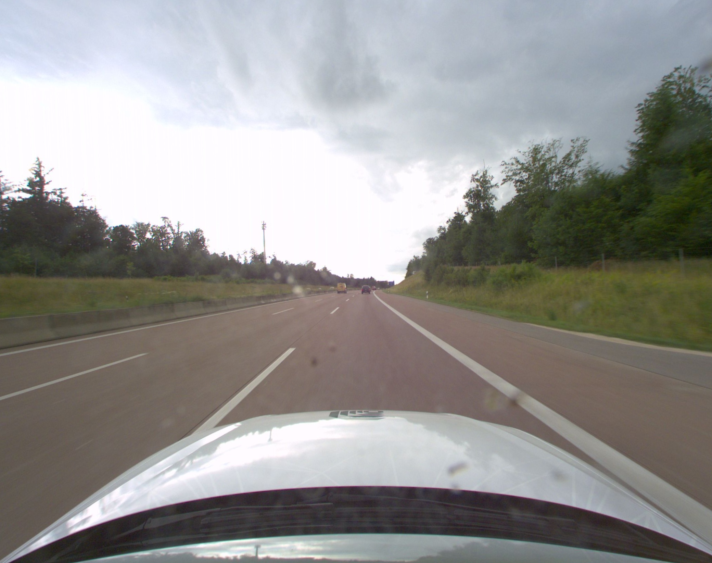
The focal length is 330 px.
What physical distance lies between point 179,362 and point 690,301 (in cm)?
1600

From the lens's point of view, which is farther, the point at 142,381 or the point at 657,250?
the point at 657,250

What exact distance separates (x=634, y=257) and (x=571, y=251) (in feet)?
15.3

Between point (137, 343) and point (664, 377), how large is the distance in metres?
11.9

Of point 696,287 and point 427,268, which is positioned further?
point 427,268

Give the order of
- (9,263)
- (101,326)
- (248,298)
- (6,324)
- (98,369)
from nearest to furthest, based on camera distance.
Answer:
(98,369) → (6,324) → (101,326) → (248,298) → (9,263)

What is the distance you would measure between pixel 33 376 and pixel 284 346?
481 cm

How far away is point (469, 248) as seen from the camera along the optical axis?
73.4 metres

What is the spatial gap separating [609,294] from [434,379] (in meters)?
14.3

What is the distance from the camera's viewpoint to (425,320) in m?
14.6

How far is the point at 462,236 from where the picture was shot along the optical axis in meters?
76.9

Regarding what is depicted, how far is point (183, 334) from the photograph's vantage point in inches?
443

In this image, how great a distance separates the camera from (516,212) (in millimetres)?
52279

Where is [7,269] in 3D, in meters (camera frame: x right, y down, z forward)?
(-60.27, -1.97, 56.61)

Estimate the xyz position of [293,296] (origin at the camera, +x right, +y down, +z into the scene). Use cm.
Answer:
(-907, 209, 4754)

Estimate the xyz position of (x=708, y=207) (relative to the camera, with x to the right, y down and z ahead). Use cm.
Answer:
(2061, -426, 1973)

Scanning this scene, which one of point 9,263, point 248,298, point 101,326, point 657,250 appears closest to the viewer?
point 101,326

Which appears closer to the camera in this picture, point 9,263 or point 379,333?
point 379,333

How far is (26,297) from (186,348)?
37822mm

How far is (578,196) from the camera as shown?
28615 mm

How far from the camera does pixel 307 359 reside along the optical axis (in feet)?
23.1

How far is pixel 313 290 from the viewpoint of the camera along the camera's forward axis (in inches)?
2618

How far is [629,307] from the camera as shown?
1352 centimetres
